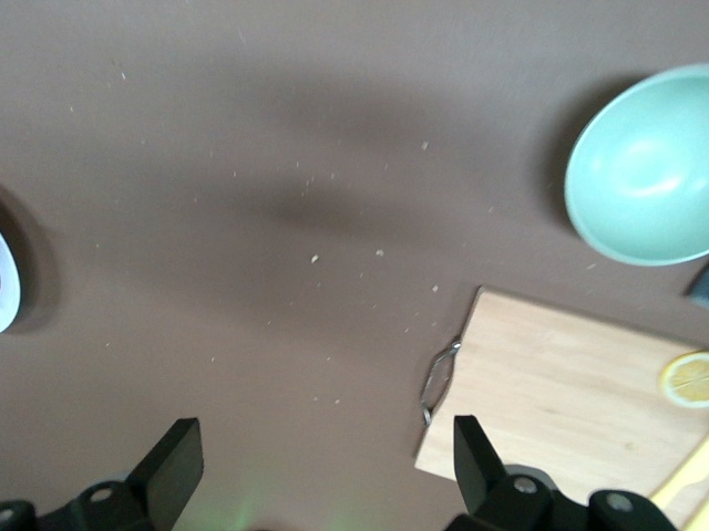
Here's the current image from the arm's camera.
### How far do I need to slide sideways to line up with the cutting board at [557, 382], in inches? A rough figure will do. Return JSON. Count left as positive.
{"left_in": -8}

### How far ahead of the fingertips, along the gripper's axis, is the cutting board, in inches? A rough figure will do. Return JSON.
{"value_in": 10}

